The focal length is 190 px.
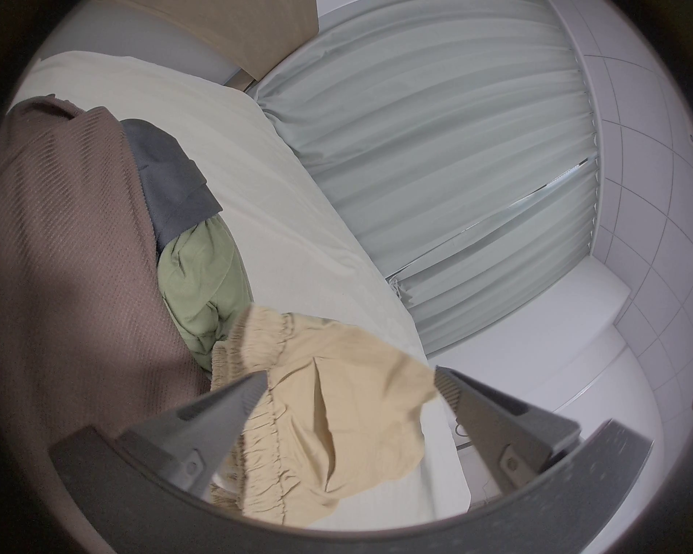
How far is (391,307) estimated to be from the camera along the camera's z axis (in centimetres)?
99.6

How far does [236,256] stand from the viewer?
0.598 feet

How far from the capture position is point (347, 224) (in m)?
1.138

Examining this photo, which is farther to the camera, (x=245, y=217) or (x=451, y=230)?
(x=451, y=230)

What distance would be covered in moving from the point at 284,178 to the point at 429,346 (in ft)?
6.837

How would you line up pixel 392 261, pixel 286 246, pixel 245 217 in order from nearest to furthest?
pixel 245 217
pixel 286 246
pixel 392 261

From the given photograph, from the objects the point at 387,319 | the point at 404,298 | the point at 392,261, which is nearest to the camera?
the point at 387,319

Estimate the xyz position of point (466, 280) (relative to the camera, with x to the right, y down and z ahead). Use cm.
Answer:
(102.1, 3.2, 144.4)

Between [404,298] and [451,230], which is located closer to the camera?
[451,230]

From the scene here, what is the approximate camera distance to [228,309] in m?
0.141

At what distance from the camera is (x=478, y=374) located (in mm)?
1648

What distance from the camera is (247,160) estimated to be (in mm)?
348

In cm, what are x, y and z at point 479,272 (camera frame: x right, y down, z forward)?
(110.9, -4.2, 137.5)

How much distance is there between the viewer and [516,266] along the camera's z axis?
4.458ft

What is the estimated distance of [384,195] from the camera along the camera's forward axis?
1.032m

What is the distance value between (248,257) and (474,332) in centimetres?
237.9

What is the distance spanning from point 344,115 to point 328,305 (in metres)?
0.942

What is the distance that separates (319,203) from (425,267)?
0.960 m

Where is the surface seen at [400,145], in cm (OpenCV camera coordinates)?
(28.6, -70.3, 86.2)

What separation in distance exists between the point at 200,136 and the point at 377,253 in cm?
115.0

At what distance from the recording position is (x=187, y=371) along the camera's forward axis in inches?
3.78

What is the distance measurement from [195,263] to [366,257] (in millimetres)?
1046

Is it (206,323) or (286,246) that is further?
(286,246)
